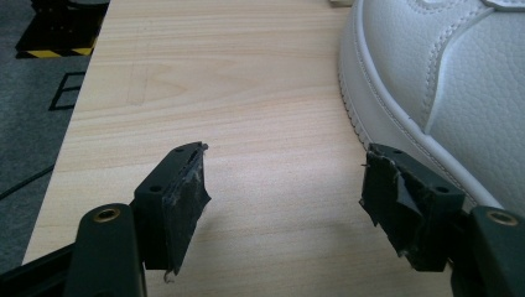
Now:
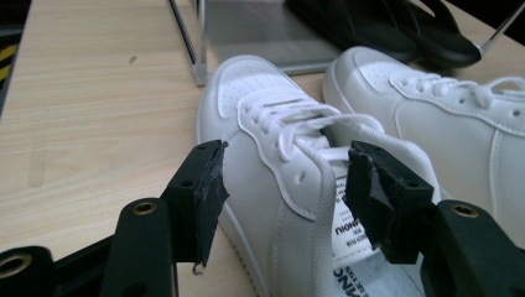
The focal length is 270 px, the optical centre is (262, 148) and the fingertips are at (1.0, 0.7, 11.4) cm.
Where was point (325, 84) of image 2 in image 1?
out of view
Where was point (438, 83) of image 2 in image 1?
out of view
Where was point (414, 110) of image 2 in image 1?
out of view
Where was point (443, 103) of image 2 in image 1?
out of view
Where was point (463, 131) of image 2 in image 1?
out of view
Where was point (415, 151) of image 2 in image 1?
out of view
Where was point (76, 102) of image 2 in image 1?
[182, 15]
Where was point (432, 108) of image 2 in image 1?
out of view
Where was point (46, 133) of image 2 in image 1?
[149, 45]
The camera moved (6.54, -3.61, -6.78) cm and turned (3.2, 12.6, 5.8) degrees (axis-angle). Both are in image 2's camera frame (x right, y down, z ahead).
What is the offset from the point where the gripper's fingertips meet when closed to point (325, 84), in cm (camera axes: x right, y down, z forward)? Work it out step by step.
Same point in image 1: out of view, so can't triangulate
Depth by eye ≈ 29.8 cm
Right of the camera = (x − centre x) × depth / focal length = (325 − 262) × 29.8 / 270 = 7.0 cm
Down from the camera = (y − centre y) × depth / focal length = (84 − 148) × 29.8 / 270 = -7.1 cm
From the fingertips = (right, down, depth) − fingertips = (7.0, -7.1, 29.8) − (1.0, 0.7, 11.4) = (6.0, -7.8, 18.4) cm
Between the fingers? no
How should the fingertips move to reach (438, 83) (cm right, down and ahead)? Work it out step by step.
Same point in image 1: out of view, so can't triangulate
Depth by eye ≈ 22.0 cm
Right of the camera ≈ 14.6 cm
Down from the camera ≈ -5.4 cm
From the fingertips = (right, down, depth) − fingertips = (14.6, -5.4, 22.0) − (1.0, 0.7, 11.4) = (13.6, -6.1, 10.6) cm
Between the fingers? no
